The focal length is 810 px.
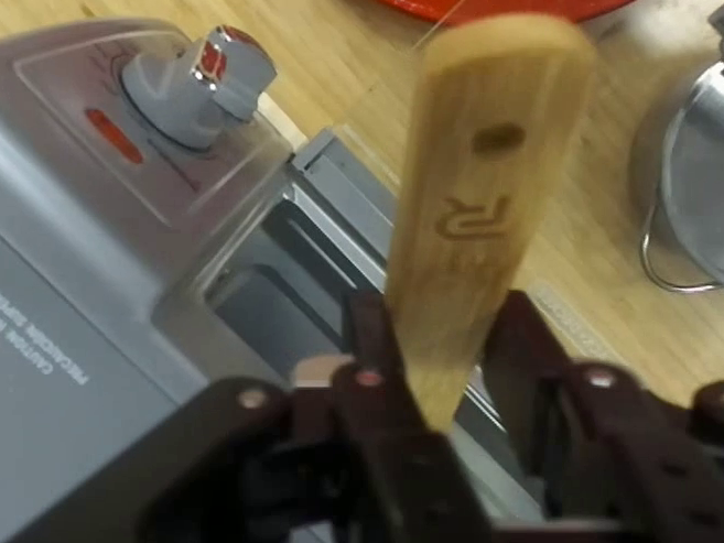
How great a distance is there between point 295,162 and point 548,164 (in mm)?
230

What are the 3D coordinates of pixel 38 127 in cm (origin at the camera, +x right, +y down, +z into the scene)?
(-8.0, -3.5, 19.2)

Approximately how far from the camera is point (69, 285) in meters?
0.186

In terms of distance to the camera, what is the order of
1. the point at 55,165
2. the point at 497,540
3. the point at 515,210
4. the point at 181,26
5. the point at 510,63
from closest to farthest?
the point at 497,540
the point at 510,63
the point at 515,210
the point at 55,165
the point at 181,26

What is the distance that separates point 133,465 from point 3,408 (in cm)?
10.4

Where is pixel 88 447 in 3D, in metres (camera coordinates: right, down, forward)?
(-0.066, 0.042, 0.191)

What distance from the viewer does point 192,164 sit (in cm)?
23.6

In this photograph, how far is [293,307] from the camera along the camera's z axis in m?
0.373

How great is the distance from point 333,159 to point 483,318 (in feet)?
0.669

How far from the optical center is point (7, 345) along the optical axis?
18.6cm

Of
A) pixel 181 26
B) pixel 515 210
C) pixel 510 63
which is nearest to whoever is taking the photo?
pixel 510 63

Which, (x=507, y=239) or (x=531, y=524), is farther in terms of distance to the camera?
(x=507, y=239)

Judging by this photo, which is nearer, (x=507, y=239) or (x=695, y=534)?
(x=695, y=534)

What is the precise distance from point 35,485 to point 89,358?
3.5 cm

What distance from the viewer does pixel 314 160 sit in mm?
354

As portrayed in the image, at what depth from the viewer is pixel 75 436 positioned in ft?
0.625

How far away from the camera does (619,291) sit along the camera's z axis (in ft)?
1.468

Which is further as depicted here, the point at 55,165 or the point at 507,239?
the point at 55,165

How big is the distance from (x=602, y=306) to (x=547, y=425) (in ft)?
1.052

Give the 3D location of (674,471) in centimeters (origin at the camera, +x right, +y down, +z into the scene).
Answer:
(3.7, 2.4, 10.1)

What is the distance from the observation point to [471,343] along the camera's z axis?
168 millimetres

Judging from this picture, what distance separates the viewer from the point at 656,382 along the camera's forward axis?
1.504 feet

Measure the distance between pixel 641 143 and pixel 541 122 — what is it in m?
0.323
